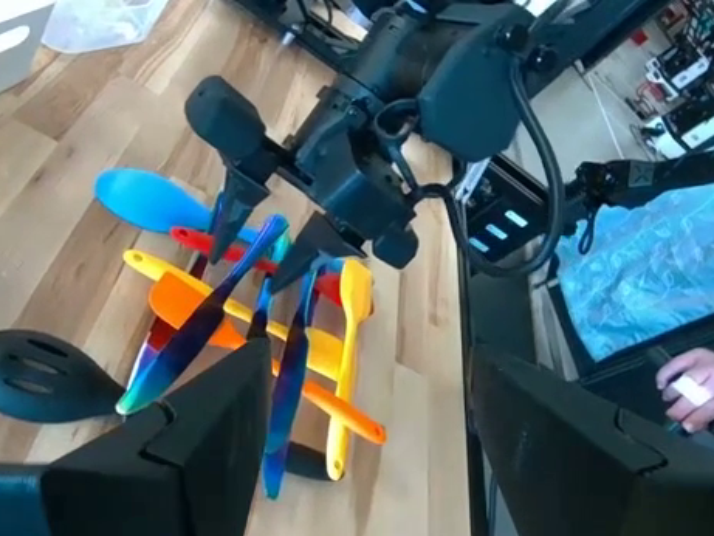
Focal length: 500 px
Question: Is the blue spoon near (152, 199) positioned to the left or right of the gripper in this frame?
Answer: The answer is left.

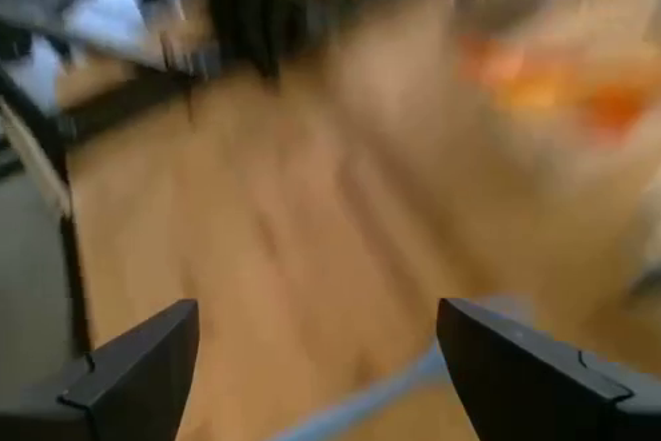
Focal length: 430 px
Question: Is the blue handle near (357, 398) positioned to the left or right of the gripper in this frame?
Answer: The answer is right.

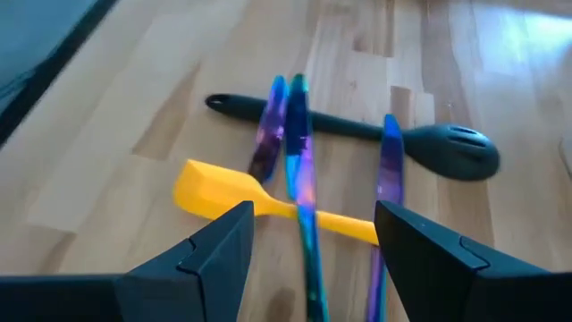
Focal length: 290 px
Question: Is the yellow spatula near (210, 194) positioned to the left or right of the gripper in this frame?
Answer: The answer is left.

